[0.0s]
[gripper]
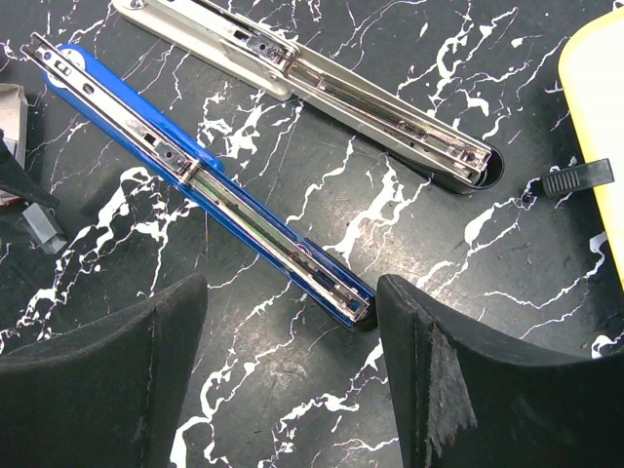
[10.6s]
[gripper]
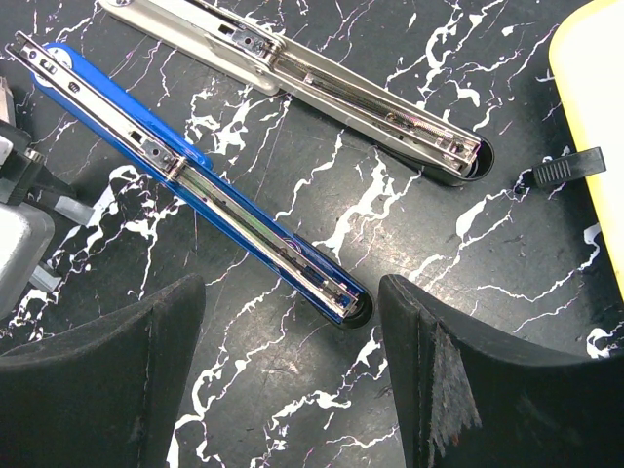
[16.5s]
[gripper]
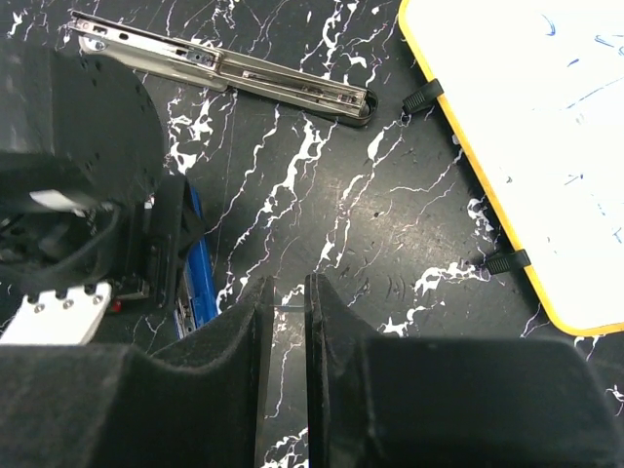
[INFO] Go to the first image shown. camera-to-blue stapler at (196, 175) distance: 0.232 m
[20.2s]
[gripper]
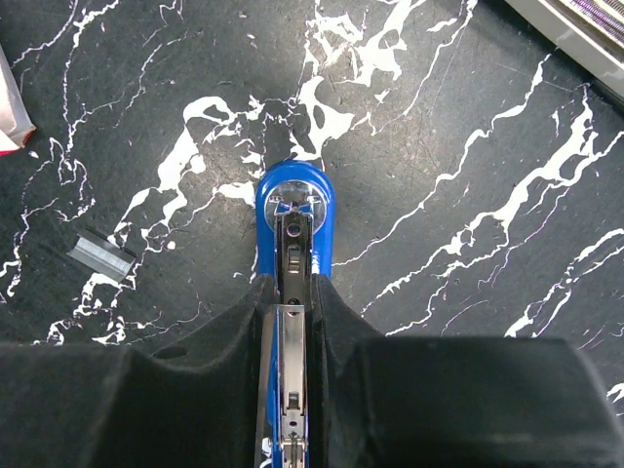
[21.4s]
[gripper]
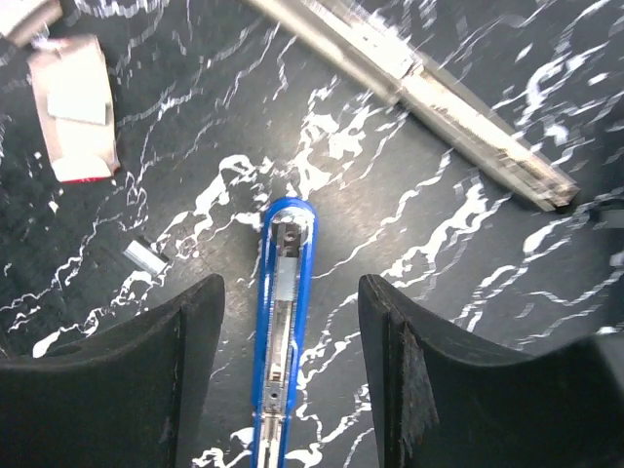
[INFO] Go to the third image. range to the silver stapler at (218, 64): 0.331 m
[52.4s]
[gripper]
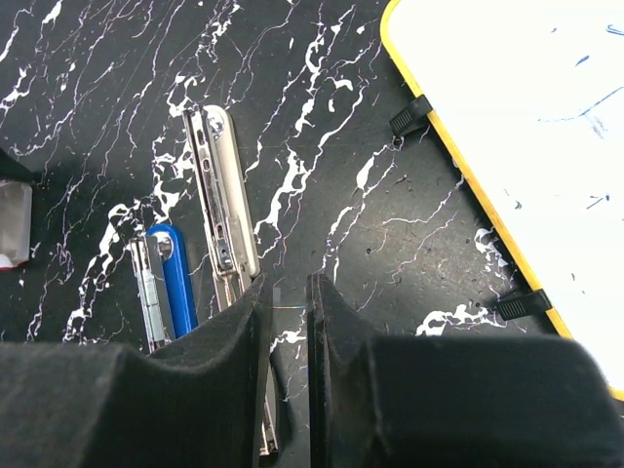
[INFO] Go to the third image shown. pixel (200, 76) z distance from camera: 0.344 m
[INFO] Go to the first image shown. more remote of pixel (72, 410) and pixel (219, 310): pixel (219, 310)
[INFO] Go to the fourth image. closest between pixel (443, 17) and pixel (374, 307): pixel (443, 17)
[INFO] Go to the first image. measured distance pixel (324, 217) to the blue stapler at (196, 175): 0.083 m
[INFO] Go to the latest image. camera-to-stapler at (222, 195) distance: 0.305 m
